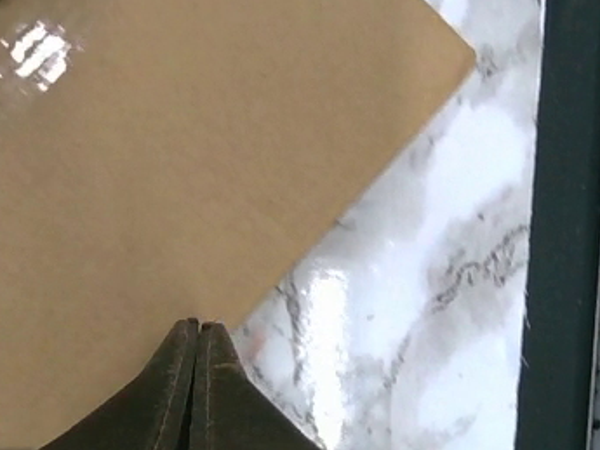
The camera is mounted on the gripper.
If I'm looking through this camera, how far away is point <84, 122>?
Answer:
Around 15.6 centimetres
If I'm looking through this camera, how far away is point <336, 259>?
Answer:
Around 22.1 centimetres
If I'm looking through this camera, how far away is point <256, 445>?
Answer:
Around 8.0 centimetres
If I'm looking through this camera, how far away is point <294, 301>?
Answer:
Around 21.8 centimetres
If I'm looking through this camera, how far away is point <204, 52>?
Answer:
Around 16.2 centimetres
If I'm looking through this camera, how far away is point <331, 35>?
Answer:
Around 16.7 centimetres
